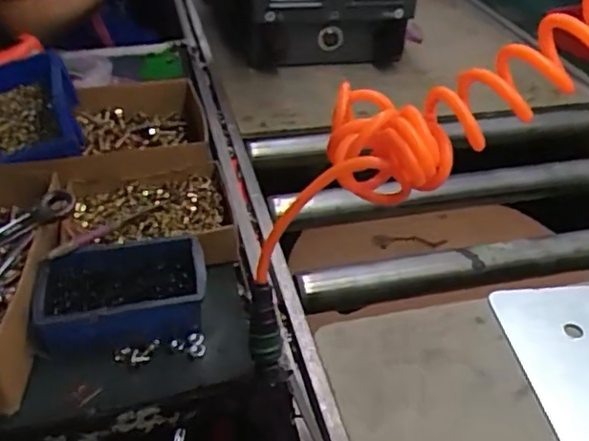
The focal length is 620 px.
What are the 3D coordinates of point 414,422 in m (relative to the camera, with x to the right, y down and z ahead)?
(0.100, 0.168, 0.512)

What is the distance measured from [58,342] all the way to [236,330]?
15.1 centimetres

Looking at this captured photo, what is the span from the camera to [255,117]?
2.862 feet

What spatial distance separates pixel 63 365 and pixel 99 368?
0.030m

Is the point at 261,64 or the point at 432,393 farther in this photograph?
the point at 261,64

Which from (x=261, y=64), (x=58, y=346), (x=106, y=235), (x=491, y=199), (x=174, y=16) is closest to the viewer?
(x=58, y=346)

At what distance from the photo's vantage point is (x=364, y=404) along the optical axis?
522 mm

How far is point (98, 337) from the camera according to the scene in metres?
0.515

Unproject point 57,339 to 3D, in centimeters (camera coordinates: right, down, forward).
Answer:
(-19.5, 9.8, 50.9)

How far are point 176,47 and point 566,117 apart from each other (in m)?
0.635

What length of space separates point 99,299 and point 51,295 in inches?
1.59

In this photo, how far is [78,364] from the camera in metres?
0.517

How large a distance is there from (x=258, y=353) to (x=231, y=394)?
5.7 cm

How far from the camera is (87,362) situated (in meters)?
0.518

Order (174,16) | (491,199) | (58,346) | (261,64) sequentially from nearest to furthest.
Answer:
(58,346), (491,199), (261,64), (174,16)

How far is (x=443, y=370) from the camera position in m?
0.558

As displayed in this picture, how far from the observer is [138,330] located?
519mm

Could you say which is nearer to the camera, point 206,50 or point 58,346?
point 58,346

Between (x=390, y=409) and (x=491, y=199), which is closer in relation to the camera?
(x=390, y=409)

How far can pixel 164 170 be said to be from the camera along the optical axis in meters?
0.671

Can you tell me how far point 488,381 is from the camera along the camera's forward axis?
1.816 feet

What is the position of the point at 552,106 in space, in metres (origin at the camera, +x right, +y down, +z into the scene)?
(0.416, -0.184, 0.996)

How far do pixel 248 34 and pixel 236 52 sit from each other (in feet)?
0.212
